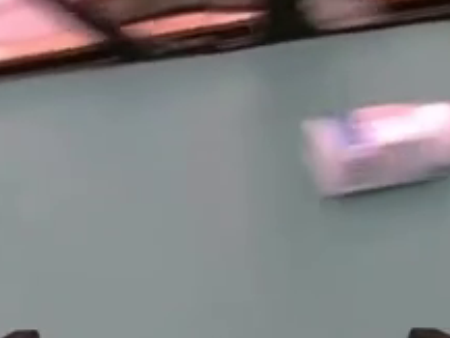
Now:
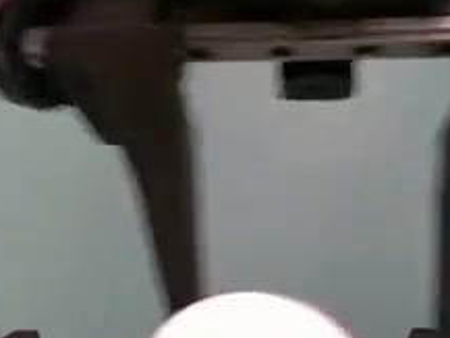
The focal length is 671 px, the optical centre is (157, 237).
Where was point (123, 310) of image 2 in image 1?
out of view
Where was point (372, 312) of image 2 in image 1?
out of view
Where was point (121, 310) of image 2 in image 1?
out of view
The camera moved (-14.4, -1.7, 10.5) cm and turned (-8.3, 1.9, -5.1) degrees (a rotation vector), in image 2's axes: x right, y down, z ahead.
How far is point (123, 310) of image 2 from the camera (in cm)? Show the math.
Same point in image 1: out of view, so can't triangulate
Depth by eye ~ 24.2 cm
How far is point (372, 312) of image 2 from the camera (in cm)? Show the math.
Same point in image 1: out of view, so can't triangulate
Depth by eye ~ 23.2 cm
